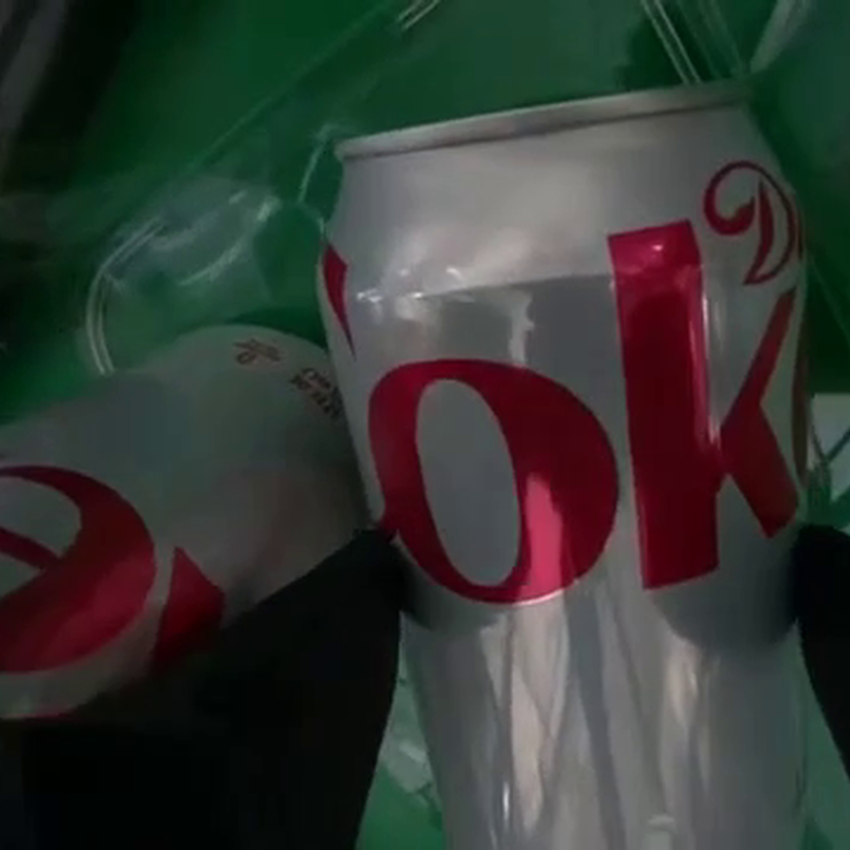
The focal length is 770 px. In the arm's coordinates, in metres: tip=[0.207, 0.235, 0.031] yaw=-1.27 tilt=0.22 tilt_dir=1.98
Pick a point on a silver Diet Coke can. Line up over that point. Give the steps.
Silver Diet Coke can: at (572, 404)
Going straight down, the gripper lands at: (588, 565)
Error right in the picture ≈ 0.000 m
Error up in the picture ≈ 0.030 m
Picture right, in the arm's axes = (cos(yaw), sin(yaw)) = (cos(-1.27), sin(-1.27)) = (0.296, -0.955)
Picture up, in the arm's axes = (-sin(yaw), cos(yaw)) = (0.955, 0.296)
Move = error right · picture right + error up · picture up = 0.000 · (0.296, -0.955) + 0.030 · (0.955, 0.296) = (0.029, 0.009) m
New position = tip + move = (0.207, 0.235) + (0.029, 0.009) = (0.236, 0.244) m
Length of the move = √(0.029² + 0.009²) = 0.030 m
Lined up before the move (within 0.02 m)? 0.030 ≥ 0.02, so no
